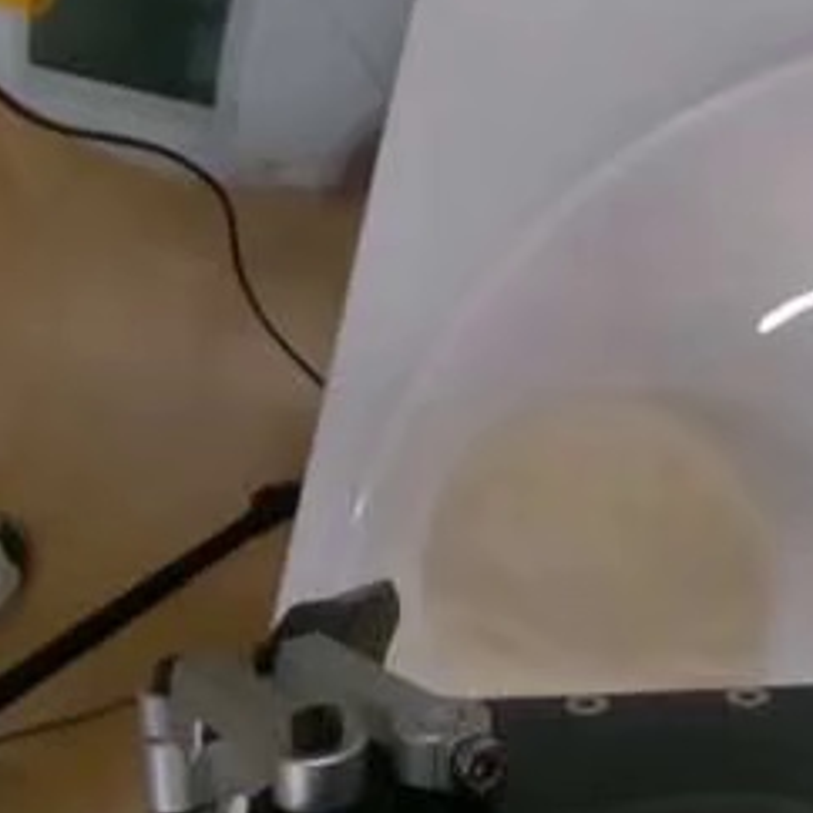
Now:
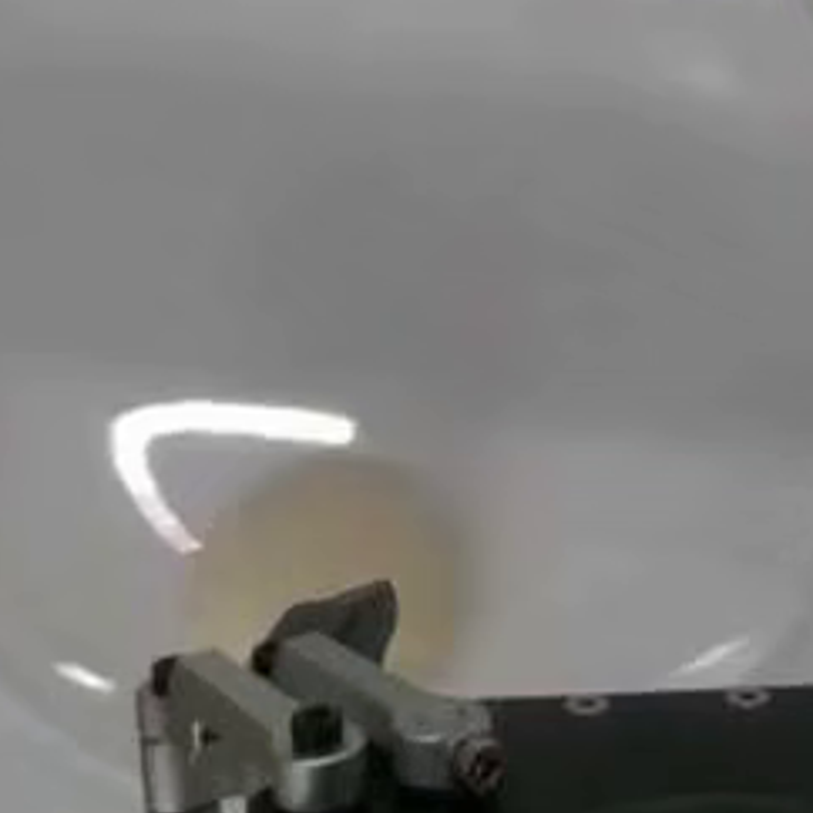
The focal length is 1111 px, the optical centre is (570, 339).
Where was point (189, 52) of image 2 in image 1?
[778, 374]
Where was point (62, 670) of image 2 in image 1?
out of view
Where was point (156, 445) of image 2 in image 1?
out of view
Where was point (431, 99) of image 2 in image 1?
out of view
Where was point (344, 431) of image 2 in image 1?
out of view
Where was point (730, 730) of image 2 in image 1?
on the gripper
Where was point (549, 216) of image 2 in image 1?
out of view
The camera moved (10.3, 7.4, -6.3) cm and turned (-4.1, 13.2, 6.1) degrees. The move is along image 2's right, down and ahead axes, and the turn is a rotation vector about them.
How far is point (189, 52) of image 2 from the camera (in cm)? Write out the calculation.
In image 1: (778, 374)
Lens distortion: small
Corrected for the turn = (778, 374) rotated by (4.1, -13.2, -6.1) degrees = (518, 286)
Shift in x = 518 - 189 = 329 px
Pixels from centre = 518 - 570 = -52 px
Depth = (focal length * move right - pixels from centre * move ahead) / shift = (1111 * 10.3 - (-52) * (-6.3)) / 329 = (11443.3 - 327.6) / 329 = 11115.7 / 329 = 33.8 cm
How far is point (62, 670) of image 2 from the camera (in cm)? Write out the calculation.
In image 1: out of view, so can't triangulate
Depth by eye ~ 33.9 cm
